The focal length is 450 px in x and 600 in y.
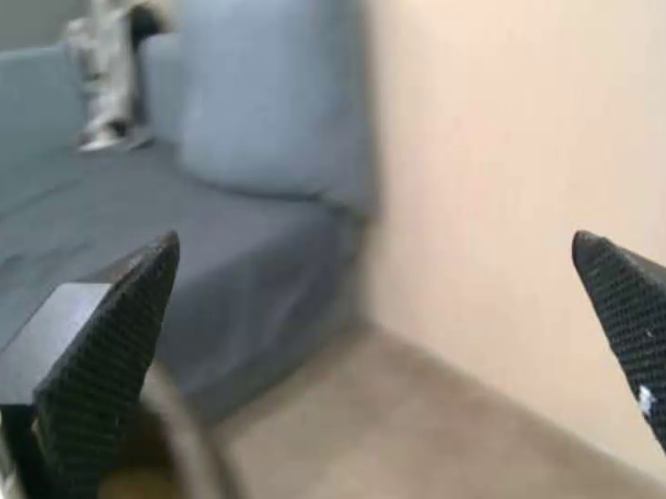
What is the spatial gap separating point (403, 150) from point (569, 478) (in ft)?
1.83

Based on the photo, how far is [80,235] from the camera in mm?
1003

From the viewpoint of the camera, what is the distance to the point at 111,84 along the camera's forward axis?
64.11 inches

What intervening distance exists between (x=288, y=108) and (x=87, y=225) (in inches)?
20.07

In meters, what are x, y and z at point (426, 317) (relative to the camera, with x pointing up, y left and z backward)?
(-0.118, -0.220, -1.056)

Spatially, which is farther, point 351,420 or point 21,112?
point 21,112

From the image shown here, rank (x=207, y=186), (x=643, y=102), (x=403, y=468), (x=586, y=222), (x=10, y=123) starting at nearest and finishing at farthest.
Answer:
1. (x=643, y=102)
2. (x=586, y=222)
3. (x=403, y=468)
4. (x=207, y=186)
5. (x=10, y=123)

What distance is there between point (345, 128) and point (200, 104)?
44.7 centimetres

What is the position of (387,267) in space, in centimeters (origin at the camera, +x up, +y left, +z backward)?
(-3.2, -13.3, -110.3)

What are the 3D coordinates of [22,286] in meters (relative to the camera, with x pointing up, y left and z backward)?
(-0.051, 0.572, -0.825)

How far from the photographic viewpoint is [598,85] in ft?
2.13

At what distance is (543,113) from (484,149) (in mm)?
117

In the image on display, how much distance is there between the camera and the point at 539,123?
72.9 centimetres

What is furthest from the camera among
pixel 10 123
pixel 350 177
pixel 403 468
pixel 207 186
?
pixel 10 123

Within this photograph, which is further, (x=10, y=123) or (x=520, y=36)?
(x=10, y=123)

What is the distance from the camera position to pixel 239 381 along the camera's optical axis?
955mm

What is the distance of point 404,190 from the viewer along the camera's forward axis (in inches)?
38.89

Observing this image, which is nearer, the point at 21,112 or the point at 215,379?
the point at 215,379

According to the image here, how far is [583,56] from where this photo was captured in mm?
651

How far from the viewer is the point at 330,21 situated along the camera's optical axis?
91.9 cm

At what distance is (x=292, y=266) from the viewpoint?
3.234 feet

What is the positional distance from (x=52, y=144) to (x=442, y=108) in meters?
1.57

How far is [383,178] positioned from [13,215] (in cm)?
94.1
